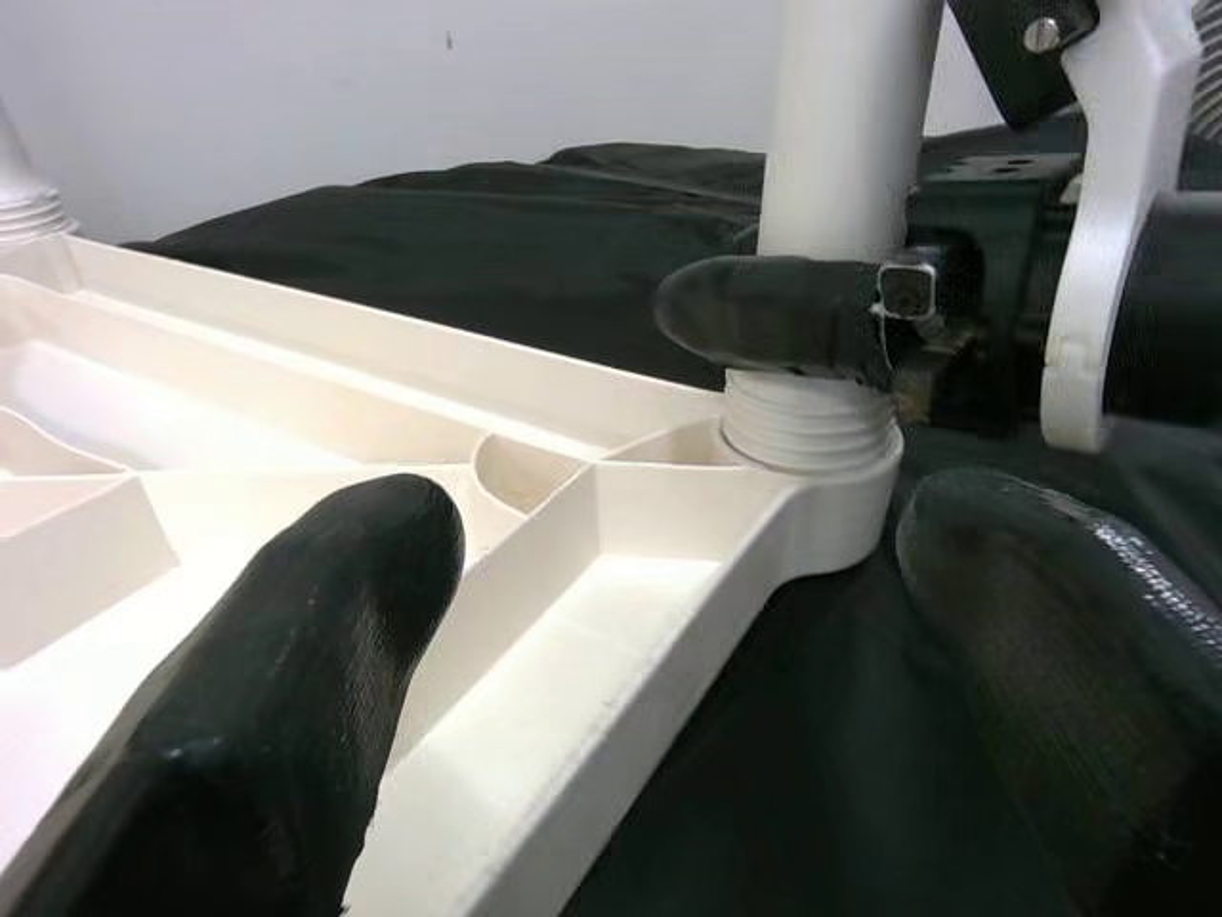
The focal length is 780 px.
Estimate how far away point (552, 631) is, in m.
0.200
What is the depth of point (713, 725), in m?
0.195
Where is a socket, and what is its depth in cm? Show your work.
Position in the image: (812, 430)
Edge pixels: (722, 413), (895, 437)
Apparent size = sqrt((895 - 722)^2 + (437 - 413)^2) = 175 px
Actual size: about 4.9 cm
Distance from the camera = focal length * actual size / apparent size = 780 * 4.9 / 175 = 21.8 cm
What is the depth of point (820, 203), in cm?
18.3
